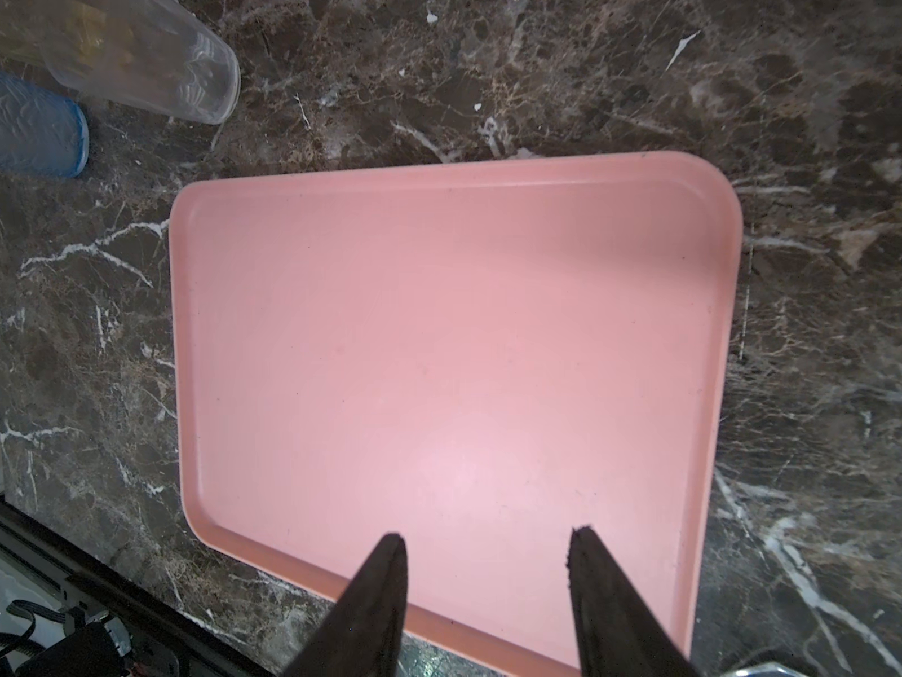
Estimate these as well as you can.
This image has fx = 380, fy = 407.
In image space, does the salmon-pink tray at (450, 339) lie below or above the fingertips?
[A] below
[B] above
B

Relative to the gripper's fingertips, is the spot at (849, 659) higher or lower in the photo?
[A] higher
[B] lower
B

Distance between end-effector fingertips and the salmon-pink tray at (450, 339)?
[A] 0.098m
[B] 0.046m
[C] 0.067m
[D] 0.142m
D

